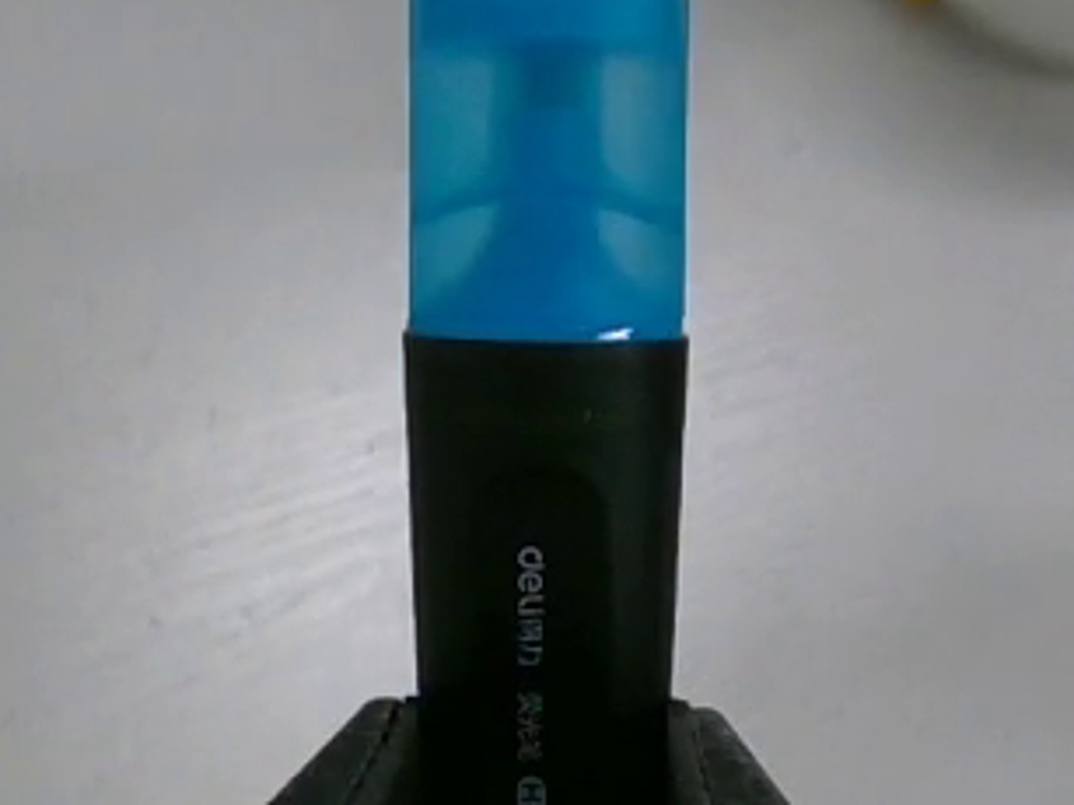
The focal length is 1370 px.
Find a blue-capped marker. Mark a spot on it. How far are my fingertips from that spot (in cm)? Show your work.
Where the fingertips would meet: at (553, 732), depth ≈ 14.9 cm
Blue-capped marker: at (547, 82), depth ≈ 12.2 cm
Forward = object depth - fingertip depth = 12.2 - 14.9 = -2.7 cm
Right of the fingertips ≈ 0.0 cm
Down from the fingertips ≈ -6.1 cm
Straight-line distance = sqrt(forward^2 + right^2 + down^2) = sqrt((-2.7)^2 + 0.0^2 + (-6.1)^2) = 6.7 cm
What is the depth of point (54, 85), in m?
0.332
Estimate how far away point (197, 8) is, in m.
0.345
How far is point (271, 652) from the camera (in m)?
0.313
